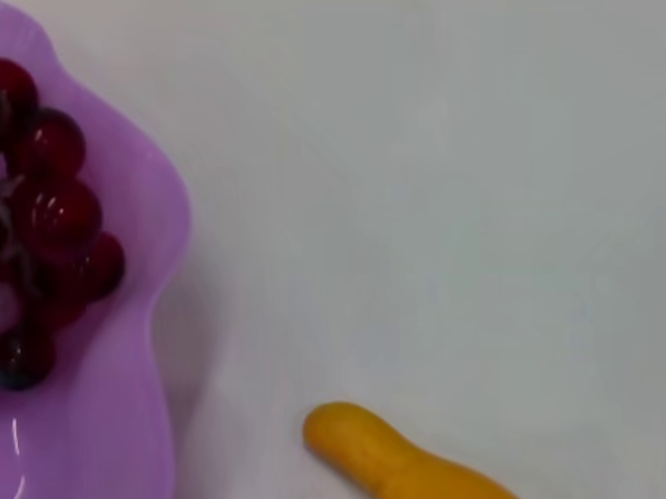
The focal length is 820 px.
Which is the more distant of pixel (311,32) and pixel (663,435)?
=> My answer is pixel (311,32).
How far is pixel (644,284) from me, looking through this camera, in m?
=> I'd say 0.241 meters.
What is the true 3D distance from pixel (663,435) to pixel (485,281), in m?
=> approx 0.062 meters
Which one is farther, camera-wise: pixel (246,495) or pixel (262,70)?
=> That would be pixel (262,70).
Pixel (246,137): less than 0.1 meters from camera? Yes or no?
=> No
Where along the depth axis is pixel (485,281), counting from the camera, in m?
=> Approximately 0.242 meters.
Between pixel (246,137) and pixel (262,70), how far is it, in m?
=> Roughly 0.028 meters.
